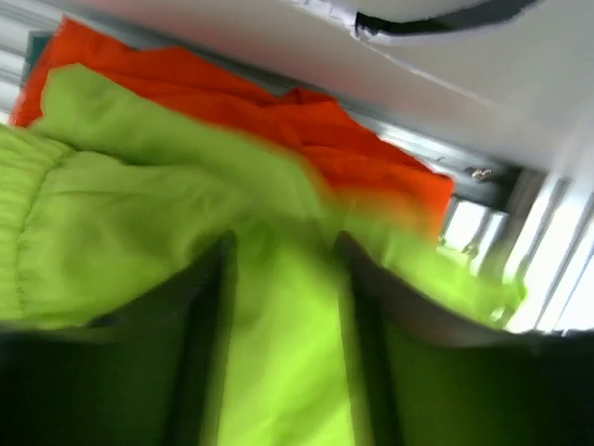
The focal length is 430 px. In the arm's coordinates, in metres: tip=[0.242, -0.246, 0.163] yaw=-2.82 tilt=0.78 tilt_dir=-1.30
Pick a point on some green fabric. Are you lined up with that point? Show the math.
Green fabric: pixel (65, 217)
Spot straight below the gripper: (283, 249)
Offset right in the image ≈ -0.097 m
Offset up in the image ≈ 0.015 m
Image right, in the arm's axes = (cos(yaw), sin(yaw)) = (cos(-2.82), sin(-2.82)) = (-0.949, -0.316)
Image up, in the arm's axes = (-sin(yaw), cos(yaw)) = (0.316, -0.949)
Move = offset right * image right + offset up * image up = -0.097 * (-0.949, -0.316) + 0.015 * (0.316, -0.949) = (0.097, 0.016) m
New position = tip + move = (0.242, -0.246) + (0.097, 0.016) = (0.339, -0.230) m
Length of the move = sqrt(0.097^2 + 0.016^2) = 0.098 m
Lined up (within 0.02 m)? 0.098 >= 0.02, so no
